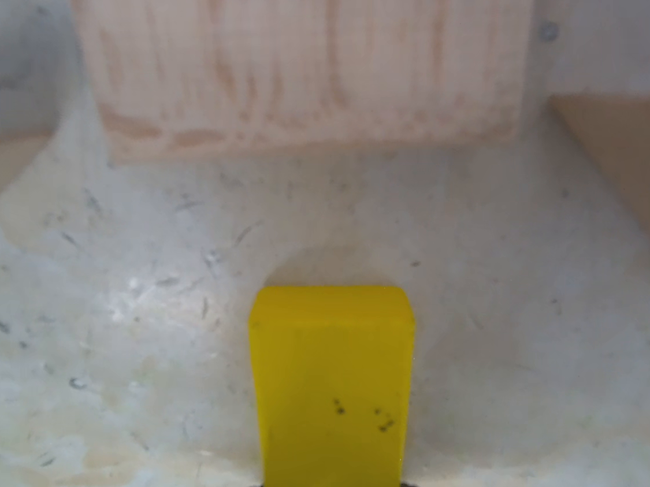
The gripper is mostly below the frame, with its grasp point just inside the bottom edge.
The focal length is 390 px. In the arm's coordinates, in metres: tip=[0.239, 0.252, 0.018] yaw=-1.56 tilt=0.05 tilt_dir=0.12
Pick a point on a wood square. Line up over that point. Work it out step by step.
Wood square: at (299, 26)
Where the gripper would land: (339, 484)
Offset right in the picture ≈ -0.005 m
Offset up in the picture ≈ 0.091 m
Picture right, in the arm's axes = (cos(yaw), sin(yaw)) = (cos(-1.56), sin(-1.56)) = (0.011, -1.000)
Picture up, in the arm's axes = (-sin(yaw), cos(yaw)) = (1.000, 0.011)
Move = offset right × picture right + offset up × picture up = -0.005 × (0.011, -1.000) + 0.091 × (1.000, 0.011) = (0.091, 0.006) m
New position = tip + move = (0.239, 0.252) + (0.091, 0.006) = (0.330, 0.258) m
Length of the move = √(0.091² + 0.006²) = 0.091 m
Already lined up (within 0.02 m)? 0.091 ≥ 0.02, so no
